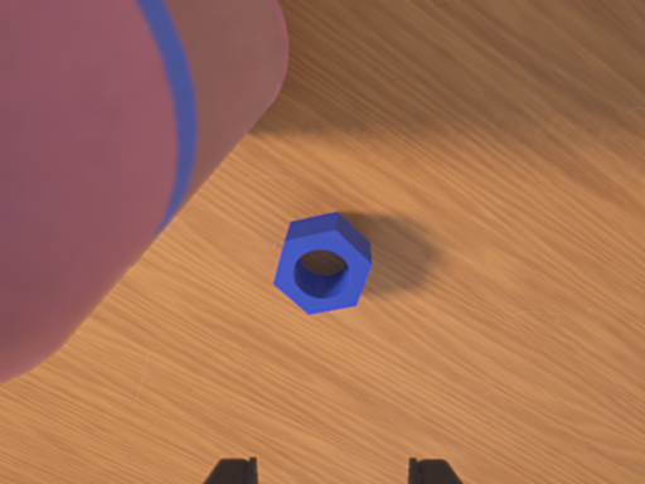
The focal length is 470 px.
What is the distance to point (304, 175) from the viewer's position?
0.170 m

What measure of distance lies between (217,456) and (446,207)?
17.3 centimetres

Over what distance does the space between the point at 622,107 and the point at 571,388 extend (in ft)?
0.398

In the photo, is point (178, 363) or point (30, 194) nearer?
point (30, 194)

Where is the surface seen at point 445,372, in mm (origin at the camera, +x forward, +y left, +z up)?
(207, -54, -58)

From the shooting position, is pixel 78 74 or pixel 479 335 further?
pixel 479 335

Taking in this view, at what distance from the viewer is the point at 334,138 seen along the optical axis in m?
0.163

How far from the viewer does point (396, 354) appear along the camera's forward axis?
0.669 ft

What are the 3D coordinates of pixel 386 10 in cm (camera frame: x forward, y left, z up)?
(14.4, -2.0, 7.1)

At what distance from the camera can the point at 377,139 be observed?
16.2 cm

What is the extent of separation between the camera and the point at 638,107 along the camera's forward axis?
0.152 meters

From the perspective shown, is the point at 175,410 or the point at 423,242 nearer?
the point at 423,242

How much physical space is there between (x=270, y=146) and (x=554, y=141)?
0.321 ft

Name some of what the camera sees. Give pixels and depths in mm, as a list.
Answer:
- bottle (112, 141): 41 mm
- nut (323, 286): 180 mm

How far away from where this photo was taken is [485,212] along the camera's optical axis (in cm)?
17.2

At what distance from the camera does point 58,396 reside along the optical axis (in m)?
0.228

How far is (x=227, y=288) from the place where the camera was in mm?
194

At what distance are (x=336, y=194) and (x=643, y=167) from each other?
0.347 ft
